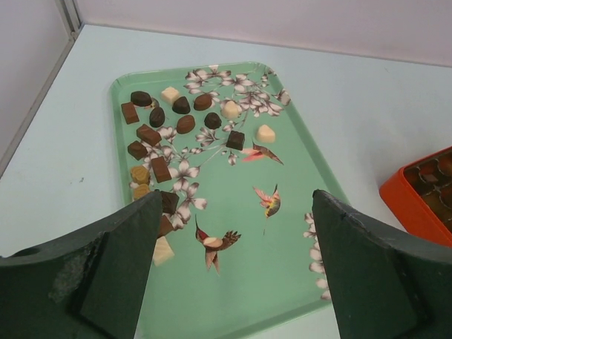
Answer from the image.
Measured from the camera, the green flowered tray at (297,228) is 15.8 in away.
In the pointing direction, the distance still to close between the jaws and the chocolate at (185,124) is 10.4 in.
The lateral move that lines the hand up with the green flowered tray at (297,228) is 3.2 in right.
